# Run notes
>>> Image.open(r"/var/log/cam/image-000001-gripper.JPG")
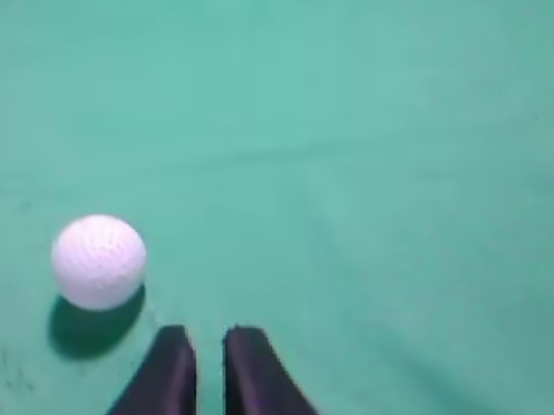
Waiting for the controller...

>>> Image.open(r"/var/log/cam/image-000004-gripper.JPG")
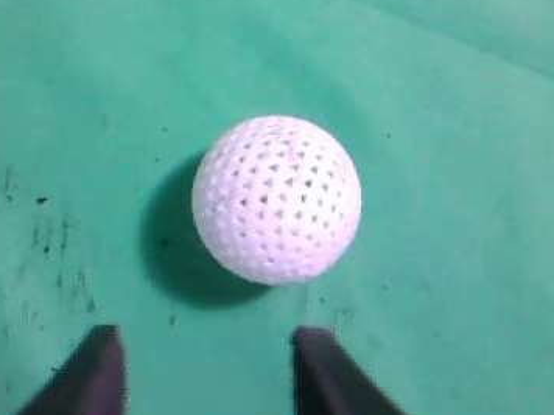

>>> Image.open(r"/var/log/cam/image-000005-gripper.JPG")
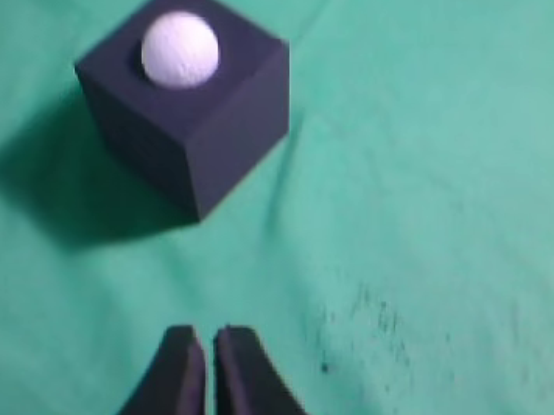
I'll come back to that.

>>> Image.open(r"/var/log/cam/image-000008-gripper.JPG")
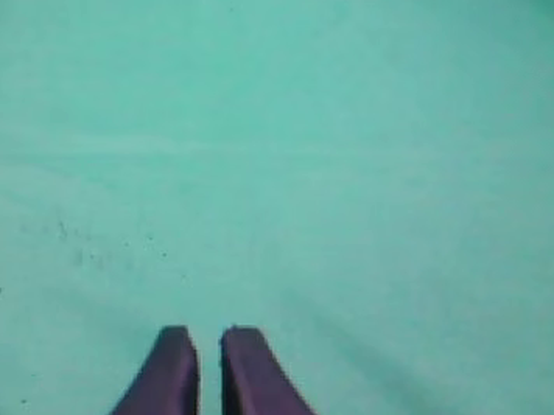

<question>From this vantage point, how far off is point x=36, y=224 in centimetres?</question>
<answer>About 34.1 centimetres.</answer>
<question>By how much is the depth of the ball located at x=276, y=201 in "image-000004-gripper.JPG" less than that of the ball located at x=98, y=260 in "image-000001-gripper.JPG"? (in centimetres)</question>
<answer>12.4 centimetres.</answer>
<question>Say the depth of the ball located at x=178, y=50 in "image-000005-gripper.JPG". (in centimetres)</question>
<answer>About 37.5 centimetres.</answer>
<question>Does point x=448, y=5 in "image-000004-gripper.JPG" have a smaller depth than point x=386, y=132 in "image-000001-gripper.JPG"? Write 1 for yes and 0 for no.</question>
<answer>1</answer>
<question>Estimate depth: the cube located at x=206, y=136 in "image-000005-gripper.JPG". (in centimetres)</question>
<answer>About 38.3 centimetres.</answer>
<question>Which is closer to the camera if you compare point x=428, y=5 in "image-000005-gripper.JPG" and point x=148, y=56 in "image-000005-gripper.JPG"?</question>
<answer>Point x=148, y=56 in "image-000005-gripper.JPG".</answer>
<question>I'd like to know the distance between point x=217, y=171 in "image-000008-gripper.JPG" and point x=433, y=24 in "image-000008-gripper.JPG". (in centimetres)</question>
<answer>About 20.4 centimetres.</answer>
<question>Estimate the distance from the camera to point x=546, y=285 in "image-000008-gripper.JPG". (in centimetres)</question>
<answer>About 32.3 centimetres.</answer>
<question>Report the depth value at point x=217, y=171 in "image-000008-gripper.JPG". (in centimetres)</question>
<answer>About 37.4 centimetres.</answer>
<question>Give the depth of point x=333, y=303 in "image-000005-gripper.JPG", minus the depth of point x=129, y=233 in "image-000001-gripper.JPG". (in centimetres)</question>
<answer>11.0 centimetres.</answer>
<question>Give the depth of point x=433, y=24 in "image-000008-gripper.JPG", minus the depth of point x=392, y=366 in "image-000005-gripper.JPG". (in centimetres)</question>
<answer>9.5 centimetres.</answer>
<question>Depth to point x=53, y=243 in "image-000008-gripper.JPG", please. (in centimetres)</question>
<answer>About 33.1 centimetres.</answer>
